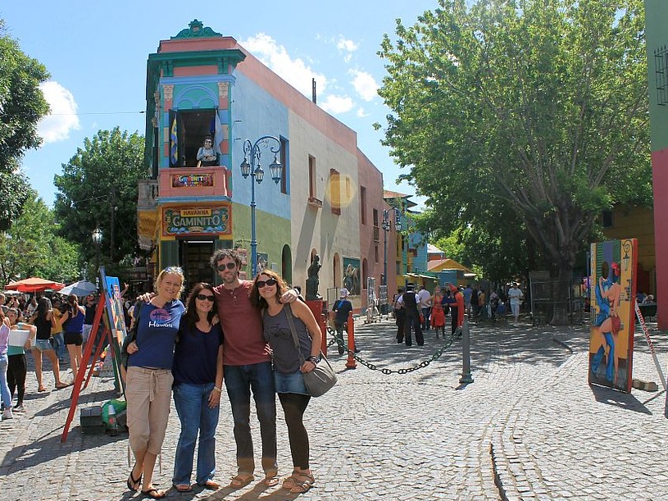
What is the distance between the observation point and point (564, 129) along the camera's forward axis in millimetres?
23436

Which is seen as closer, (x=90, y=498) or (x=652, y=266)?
(x=90, y=498)

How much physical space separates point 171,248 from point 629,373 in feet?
50.3

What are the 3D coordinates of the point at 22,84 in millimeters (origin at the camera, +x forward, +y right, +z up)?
(20460, -8479, 4529)

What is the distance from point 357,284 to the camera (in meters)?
35.7

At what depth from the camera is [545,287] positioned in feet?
81.7

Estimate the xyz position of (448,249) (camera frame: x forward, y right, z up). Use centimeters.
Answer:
(7421, 1119, 8)

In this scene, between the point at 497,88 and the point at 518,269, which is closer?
the point at 497,88

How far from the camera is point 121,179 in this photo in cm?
3878

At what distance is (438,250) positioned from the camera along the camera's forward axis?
7413 centimetres

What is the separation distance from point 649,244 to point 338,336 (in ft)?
79.1

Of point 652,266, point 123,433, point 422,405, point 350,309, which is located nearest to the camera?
point 123,433

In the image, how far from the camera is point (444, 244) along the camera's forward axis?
7772 cm

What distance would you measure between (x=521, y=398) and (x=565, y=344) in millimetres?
7759

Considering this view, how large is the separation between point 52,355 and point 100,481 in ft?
21.3

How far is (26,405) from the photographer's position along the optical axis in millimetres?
10132

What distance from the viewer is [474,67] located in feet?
73.6

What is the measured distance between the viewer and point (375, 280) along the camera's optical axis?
40366 millimetres

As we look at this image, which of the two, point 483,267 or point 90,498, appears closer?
point 90,498

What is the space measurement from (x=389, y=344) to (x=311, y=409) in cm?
1025

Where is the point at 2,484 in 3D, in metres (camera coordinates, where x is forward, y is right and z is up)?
(5.84, -2.59, -1.82)

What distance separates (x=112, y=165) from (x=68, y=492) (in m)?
35.5

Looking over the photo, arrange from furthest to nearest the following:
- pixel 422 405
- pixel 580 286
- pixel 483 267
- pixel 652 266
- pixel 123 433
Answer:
1. pixel 483 267
2. pixel 652 266
3. pixel 580 286
4. pixel 422 405
5. pixel 123 433
